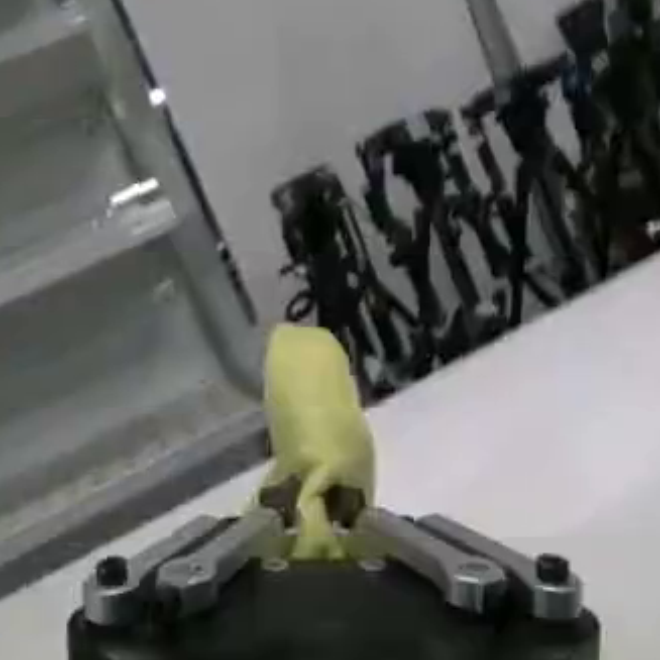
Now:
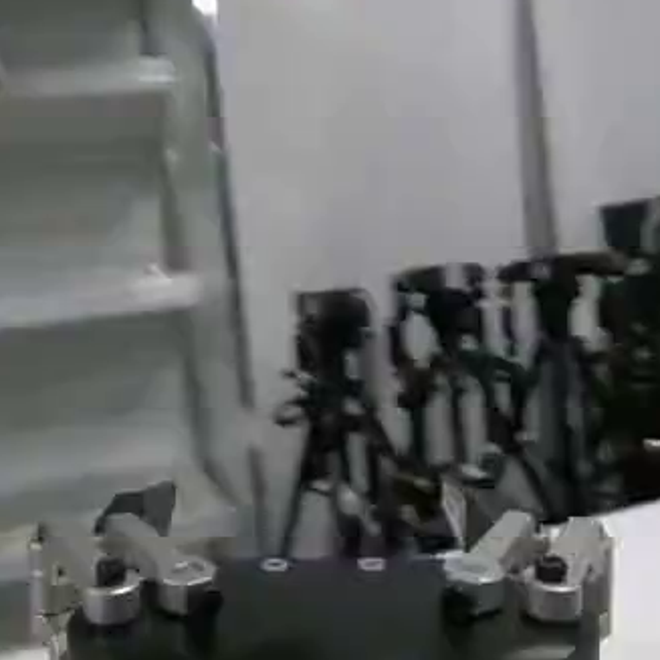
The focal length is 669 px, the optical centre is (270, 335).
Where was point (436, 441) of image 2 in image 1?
[443, 288]
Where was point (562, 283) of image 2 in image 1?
[524, 102]
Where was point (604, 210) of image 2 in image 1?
[560, 16]
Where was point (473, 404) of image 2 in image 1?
[471, 245]
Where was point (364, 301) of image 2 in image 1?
[334, 176]
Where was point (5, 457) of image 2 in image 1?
[53, 424]
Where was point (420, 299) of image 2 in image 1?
[389, 160]
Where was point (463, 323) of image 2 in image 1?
[441, 172]
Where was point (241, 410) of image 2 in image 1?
[242, 310]
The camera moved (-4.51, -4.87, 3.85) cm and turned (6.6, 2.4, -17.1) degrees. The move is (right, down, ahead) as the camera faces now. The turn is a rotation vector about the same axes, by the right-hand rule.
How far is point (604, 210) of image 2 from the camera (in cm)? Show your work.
Match in image 1: (560, 16)
Lens distortion: small
Without the rotation = (560, 16) rotated by (-6.6, -2.4, 17.1) degrees = (582, 198)
Disparity in x = 582 − 604 = -22 px
Pixels from centre = 582 − 270 = 312 px
Depth = (focal length × move right − pixels from centre × move ahead) ÷ disparity = (669 × (-4.51) − 312 × 3.85) ÷ (-22) = (-3017.19 − 1201.2) ÷ (-22) = -4218.39 ÷ (-22) = 191.7 cm
